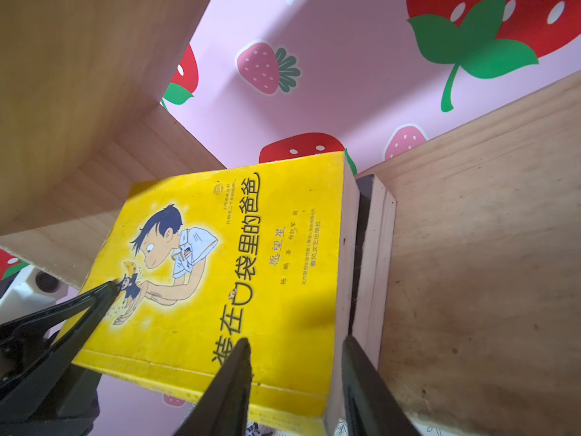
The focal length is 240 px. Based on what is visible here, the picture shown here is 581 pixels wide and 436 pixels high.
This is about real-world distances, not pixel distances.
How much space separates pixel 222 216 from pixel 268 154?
0.995 ft

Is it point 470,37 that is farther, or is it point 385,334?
point 470,37

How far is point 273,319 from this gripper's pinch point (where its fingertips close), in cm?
3.3

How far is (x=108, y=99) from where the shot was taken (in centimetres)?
18.7

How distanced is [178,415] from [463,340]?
2.545ft

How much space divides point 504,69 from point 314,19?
21.9 cm

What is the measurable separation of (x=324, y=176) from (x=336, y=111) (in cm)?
24.2

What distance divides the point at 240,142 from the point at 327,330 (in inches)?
15.87

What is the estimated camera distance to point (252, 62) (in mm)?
347

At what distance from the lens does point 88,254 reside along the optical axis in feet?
0.759

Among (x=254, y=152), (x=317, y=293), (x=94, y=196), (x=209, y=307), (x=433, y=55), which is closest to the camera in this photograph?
(x=317, y=293)

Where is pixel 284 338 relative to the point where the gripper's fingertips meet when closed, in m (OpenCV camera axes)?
(-0.004, 0.006, 0.025)

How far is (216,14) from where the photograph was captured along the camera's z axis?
31.9cm

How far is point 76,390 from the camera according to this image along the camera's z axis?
0.574ft

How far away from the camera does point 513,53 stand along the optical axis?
0.246 metres

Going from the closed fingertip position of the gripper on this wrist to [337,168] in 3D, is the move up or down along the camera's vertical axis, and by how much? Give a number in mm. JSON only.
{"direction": "up", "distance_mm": 77}

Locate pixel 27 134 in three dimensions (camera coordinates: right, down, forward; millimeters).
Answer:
(-145, -43, 137)

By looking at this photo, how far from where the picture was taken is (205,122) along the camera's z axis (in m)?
0.451

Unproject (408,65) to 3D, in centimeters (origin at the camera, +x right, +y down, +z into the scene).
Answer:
(14.1, -17.1, 28.6)

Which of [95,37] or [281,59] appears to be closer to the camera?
[95,37]

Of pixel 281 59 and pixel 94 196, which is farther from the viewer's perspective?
pixel 281 59

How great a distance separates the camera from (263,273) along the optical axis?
0.463 ft

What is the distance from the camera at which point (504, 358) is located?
9.9 centimetres

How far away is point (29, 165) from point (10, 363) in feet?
0.405

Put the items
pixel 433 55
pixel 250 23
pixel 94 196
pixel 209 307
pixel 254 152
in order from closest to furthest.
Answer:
pixel 209 307 < pixel 94 196 < pixel 433 55 < pixel 250 23 < pixel 254 152

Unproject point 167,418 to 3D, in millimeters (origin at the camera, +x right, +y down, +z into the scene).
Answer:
(-308, 471, 632)

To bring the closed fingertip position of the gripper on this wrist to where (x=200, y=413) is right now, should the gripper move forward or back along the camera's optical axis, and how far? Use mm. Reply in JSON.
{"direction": "back", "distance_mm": 33}
